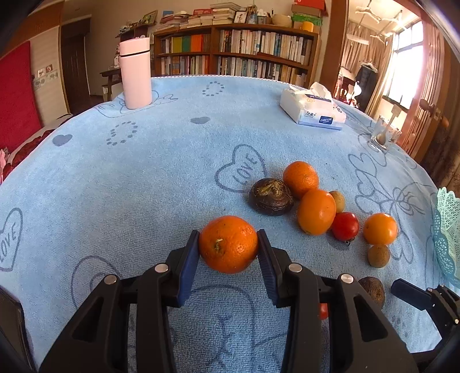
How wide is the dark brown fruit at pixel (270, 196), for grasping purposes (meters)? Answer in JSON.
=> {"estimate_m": 0.040}
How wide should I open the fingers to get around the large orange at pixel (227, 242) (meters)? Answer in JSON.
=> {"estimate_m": 0.036}
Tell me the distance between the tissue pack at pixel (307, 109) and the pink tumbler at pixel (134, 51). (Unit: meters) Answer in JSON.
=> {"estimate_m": 0.341}
